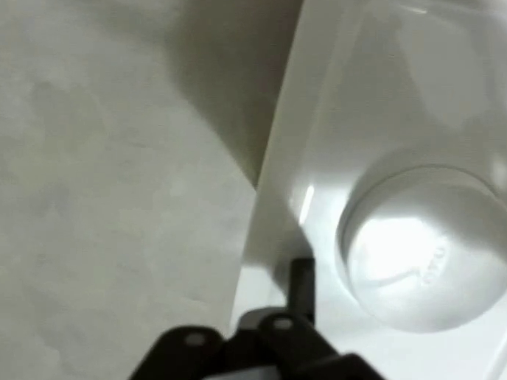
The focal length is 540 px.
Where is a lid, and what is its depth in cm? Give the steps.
Pixel: (439, 203)
Edge pixels: (396, 174), (463, 324)
Apparent size = √((463 - 396)² + (324 - 174)²) = 164 px
Actual size ≈ 5.1 cm
Depth = focal length · actual size / apparent size = 540 · 5.1 / 164 = 16.8 cm
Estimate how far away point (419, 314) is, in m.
0.164
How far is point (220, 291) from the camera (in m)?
0.358
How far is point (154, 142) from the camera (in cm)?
30.9
